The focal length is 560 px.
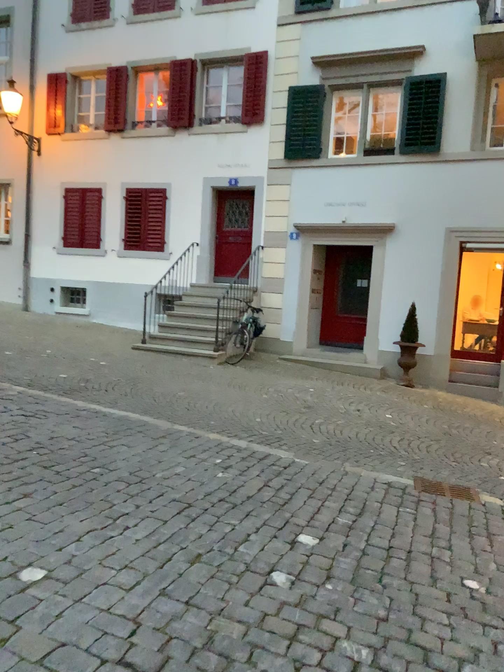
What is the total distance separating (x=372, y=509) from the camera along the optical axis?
409cm

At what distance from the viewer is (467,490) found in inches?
187

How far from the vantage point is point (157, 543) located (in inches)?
118

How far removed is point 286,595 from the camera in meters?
2.63

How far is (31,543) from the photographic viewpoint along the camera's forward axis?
2.79 metres

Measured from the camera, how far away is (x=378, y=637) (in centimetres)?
240

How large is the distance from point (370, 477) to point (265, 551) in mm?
2044

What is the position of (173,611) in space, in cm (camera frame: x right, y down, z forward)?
(-33, 120, 236)

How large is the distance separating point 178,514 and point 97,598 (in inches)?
43.4

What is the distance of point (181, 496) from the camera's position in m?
3.79

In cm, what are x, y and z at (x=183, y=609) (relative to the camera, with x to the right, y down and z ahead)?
(-29, 121, 239)

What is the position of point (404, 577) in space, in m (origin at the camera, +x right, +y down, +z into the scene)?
(0.83, 1.35, 3.01)

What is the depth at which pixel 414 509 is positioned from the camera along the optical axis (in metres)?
4.22

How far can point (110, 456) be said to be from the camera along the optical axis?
4.39 meters
